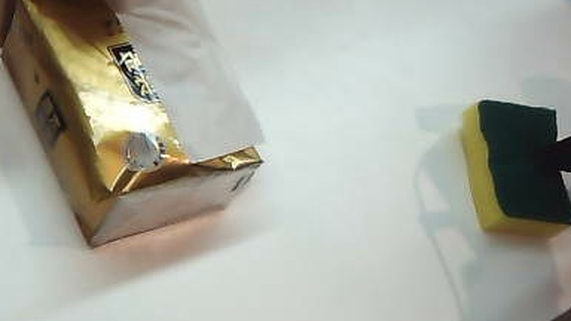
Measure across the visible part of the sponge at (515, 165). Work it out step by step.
Physical size ≈ 10.8 cm
Edge pixels: (503, 103), (530, 236)
Size in pixels = √((530 - 503)² + (236 - 103)²) = 136 px
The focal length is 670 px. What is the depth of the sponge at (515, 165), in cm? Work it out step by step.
Distance from the camera = focal length · physical size / size in pixels = 670 · 10.8 / 136 = 53.2 cm
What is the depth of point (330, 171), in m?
0.485
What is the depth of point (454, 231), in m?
0.508
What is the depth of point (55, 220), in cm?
38.2
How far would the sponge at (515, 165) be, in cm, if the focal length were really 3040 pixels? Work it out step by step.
Distance from the camera = focal length · physical size / size in pixels = 3040 · 10.8 / 136 = 241.4 cm
